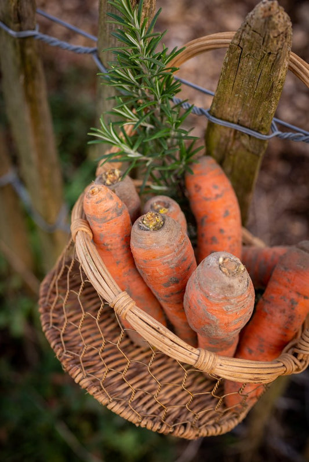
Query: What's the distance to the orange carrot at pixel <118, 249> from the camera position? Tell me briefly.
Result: Close to 52.8 cm.
